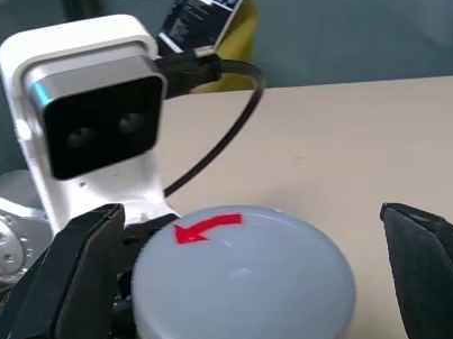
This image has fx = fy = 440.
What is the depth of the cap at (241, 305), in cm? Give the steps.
Real span ≈ 4.8 cm
Endpoints: (134, 305), (354, 305)
Span in the image = 354 - 134 = 220 px
Depth = focal length × real span / span in the image = 440 × 4.8 / 220 = 9.6 cm
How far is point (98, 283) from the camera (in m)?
0.10
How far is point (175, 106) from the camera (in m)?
0.67
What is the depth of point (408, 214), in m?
0.11
